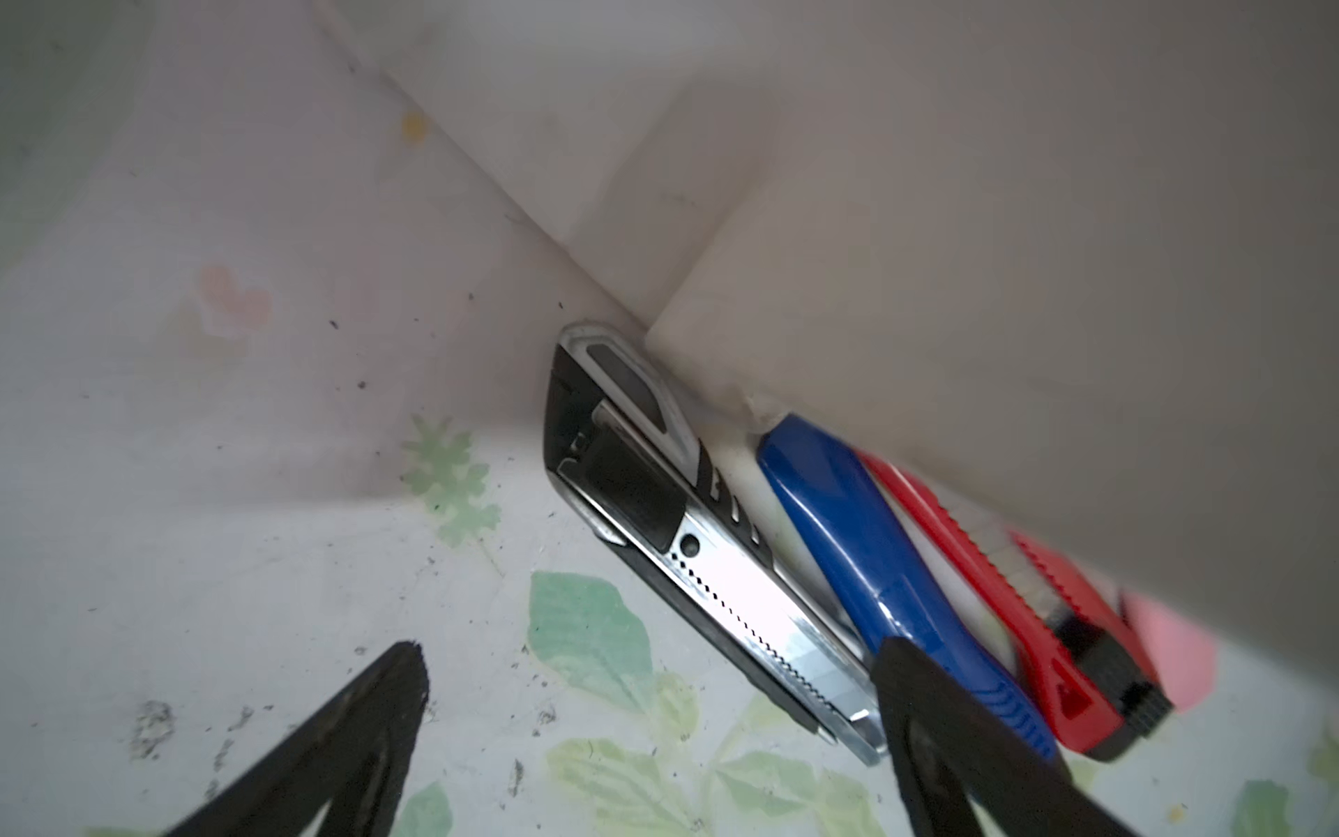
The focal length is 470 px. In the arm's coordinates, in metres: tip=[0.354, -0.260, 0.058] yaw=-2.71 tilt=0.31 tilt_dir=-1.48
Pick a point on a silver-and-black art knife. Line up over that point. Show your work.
Silver-and-black art knife: at (694, 552)
Going straight down, the gripper lands at: (644, 588)
Gap right in the image ≈ 0.013 m
Gap up in the image ≈ 0.011 m
Image right, in the arm's axes = (cos(yaw), sin(yaw)) = (cos(-2.71), sin(-2.71)) = (-0.908, -0.418)
Image up, in the arm's axes = (-sin(yaw), cos(yaw)) = (0.418, -0.908)
Move = gap right × image right + gap up × image up = 0.013 × (-0.908, -0.418) + 0.011 × (0.418, -0.908) = (-0.007, -0.015) m
Target = tip + move = (0.354, -0.260) + (-0.007, -0.015) = (0.347, -0.275) m
Length of the move = √((-0.007)² + (-0.015)²) = 0.017 m
Lined up before the move (within 0.02 m)? 0.017 < 0.02, so yes
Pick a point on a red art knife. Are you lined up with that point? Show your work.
Red art knife: at (1014, 601)
Going straight down, the gripper lands at: (644, 588)
Gap right in the image ≈ 0.114 m
Gap up in the image ≈ -0.015 m
Image right, in the arm's axes = (cos(yaw), sin(yaw)) = (cos(-2.71), sin(-2.71)) = (-0.908, -0.418)
Image up, in the arm's axes = (-sin(yaw), cos(yaw)) = (0.418, -0.908)
Move = gap right × image right + gap up × image up = 0.114 × (-0.908, -0.418) + (-0.015) × (0.418, -0.908) = (-0.110, -0.034) m
Target = tip + move = (0.354, -0.260) + (-0.110, -0.034) = (0.244, -0.294) m
Length of the move = √((-0.110)² + (-0.034)²) = 0.115 m
Lined up (within 0.02 m)? 0.115 ≥ 0.02, so no
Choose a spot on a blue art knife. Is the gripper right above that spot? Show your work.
Blue art knife: at (870, 552)
Going straight down, the gripper lands at: (644, 588)
Gap right in the image ≈ 0.066 m
Gap up in the image ≈ 0.004 m
Image right, in the arm's axes = (cos(yaw), sin(yaw)) = (cos(-2.71), sin(-2.71)) = (-0.908, -0.418)
Image up, in the arm's axes = (-sin(yaw), cos(yaw)) = (0.418, -0.908)
Move = gap right × image right + gap up × image up = 0.066 × (-0.908, -0.418) + 0.004 × (0.418, -0.908) = (-0.058, -0.031) m
Target = tip + move = (0.354, -0.260) + (-0.058, -0.031) = (0.296, -0.291) m
Length of the move = √((-0.058)² + (-0.031)²) = 0.066 m
Lined up (within 0.02 m)? 0.066 ≥ 0.02, so no
